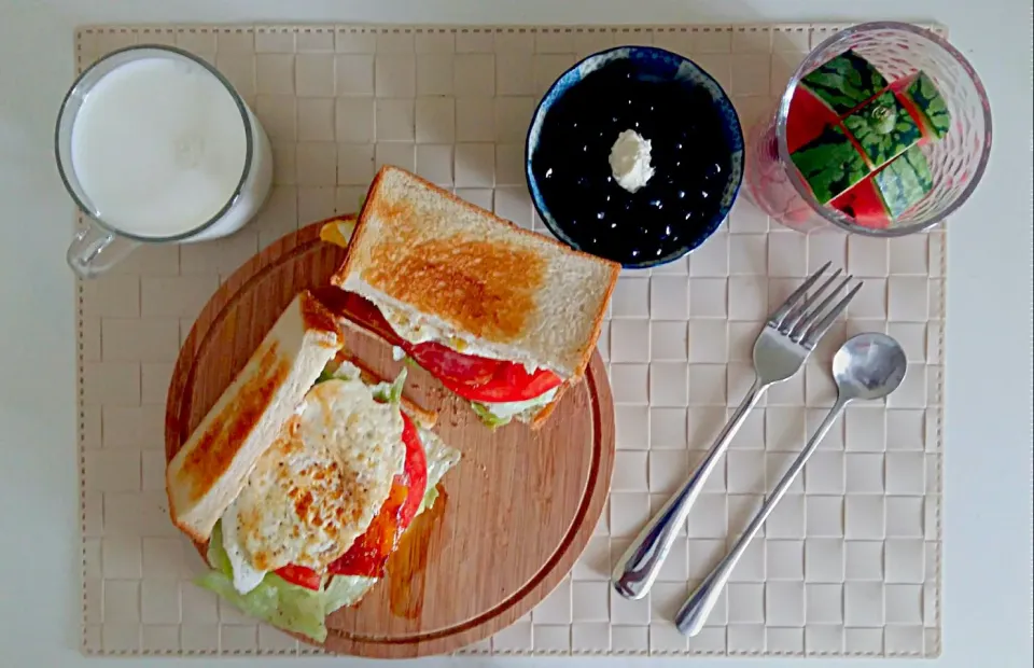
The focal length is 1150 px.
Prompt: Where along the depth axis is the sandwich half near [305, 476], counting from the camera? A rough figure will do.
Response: 55 cm

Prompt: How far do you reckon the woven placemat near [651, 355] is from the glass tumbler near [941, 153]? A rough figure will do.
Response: 17 cm

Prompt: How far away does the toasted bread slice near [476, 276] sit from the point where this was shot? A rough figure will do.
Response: 54 cm

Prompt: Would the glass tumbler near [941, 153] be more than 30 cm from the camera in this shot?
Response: Yes

